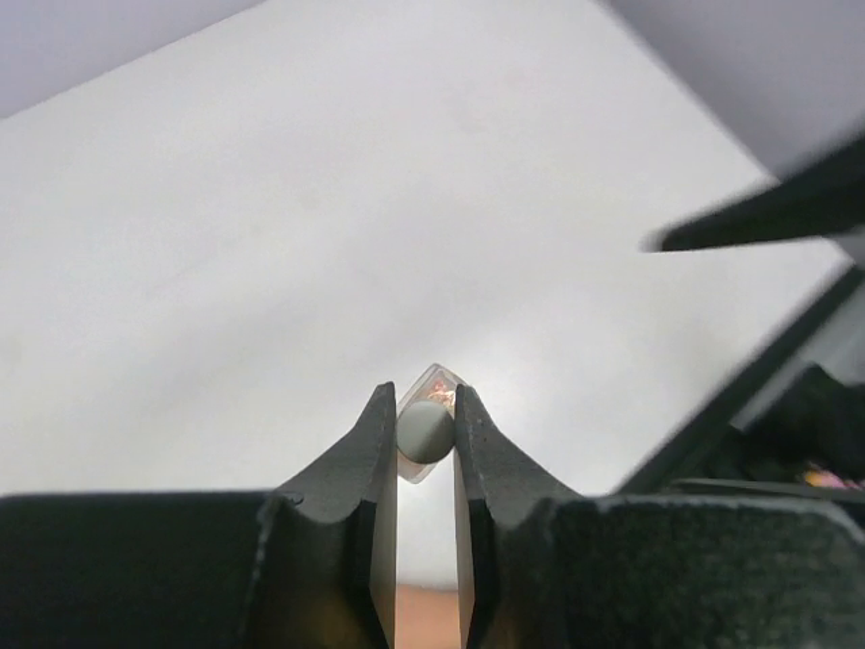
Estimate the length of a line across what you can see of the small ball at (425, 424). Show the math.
Actual size ≈ 1.5 cm
Edges: (425, 400), (425, 463)
Size in the image = 463 − 400 = 63 px
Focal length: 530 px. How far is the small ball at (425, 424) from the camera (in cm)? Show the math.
Depth = focal length × actual size ÷ size in the image = 530 × 1.5 ÷ 63 = 12.6 cm
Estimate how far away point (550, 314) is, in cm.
58.8
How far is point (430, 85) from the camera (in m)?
0.652
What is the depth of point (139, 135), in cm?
57.8
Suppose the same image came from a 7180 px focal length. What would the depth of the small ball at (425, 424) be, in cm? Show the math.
Depth = focal length × actual size ÷ size in the image = 7180 × 1.5 ÷ 63 = 171.0 cm
